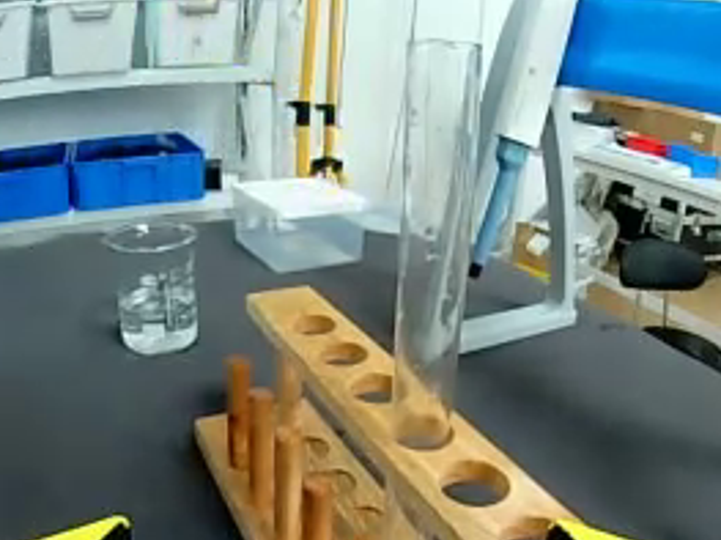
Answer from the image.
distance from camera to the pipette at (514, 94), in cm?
Roughly 32.8cm from the viewpoint.
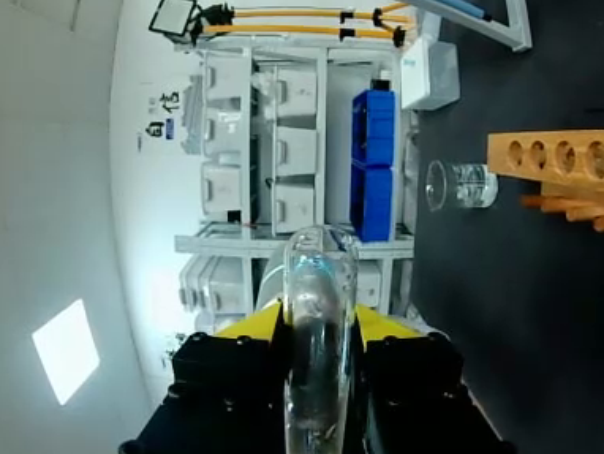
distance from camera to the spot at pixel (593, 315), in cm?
Roughly 20.0cm from the viewpoint.
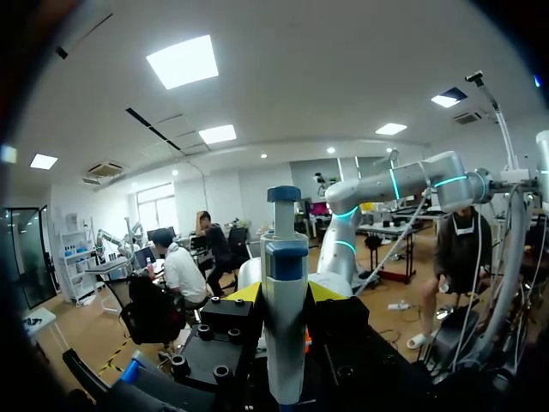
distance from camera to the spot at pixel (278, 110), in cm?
Roughly 243.3cm from the viewpoint.
